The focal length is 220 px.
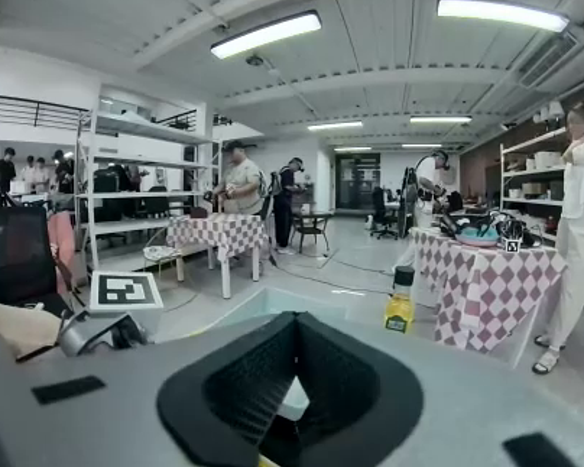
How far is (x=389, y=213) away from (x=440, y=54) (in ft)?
10.714

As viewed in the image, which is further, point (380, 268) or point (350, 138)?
point (350, 138)

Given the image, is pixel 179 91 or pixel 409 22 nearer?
pixel 409 22

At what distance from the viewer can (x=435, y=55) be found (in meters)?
1.880

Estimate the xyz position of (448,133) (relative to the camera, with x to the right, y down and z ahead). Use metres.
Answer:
(3.632, -2.212, 4.032)

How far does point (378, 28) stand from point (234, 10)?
4.871ft

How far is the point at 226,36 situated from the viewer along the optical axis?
1831 mm

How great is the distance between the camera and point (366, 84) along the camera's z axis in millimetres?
2632

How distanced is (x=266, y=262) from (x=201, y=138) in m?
2.129

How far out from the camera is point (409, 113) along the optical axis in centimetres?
383.4

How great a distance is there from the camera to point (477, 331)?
0.802 meters

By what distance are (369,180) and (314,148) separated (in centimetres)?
152.4

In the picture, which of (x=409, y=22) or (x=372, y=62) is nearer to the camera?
(x=409, y=22)

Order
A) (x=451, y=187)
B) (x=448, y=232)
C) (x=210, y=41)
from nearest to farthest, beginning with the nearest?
(x=448, y=232), (x=210, y=41), (x=451, y=187)

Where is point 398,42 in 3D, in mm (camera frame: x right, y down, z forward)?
(1237, -2165, 1796)

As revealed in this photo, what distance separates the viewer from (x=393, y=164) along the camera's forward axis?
4.647 metres

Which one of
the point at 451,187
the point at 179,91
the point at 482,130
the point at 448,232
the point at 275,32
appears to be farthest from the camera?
the point at 451,187

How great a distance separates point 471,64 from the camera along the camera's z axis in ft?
6.031

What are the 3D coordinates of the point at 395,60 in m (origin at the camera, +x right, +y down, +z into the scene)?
(1.363, -2.233, 2.154)

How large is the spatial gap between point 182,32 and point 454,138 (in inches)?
216.90

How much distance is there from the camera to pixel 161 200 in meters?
3.178

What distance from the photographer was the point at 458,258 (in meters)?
0.889

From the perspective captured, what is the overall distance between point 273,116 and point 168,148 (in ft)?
10.180
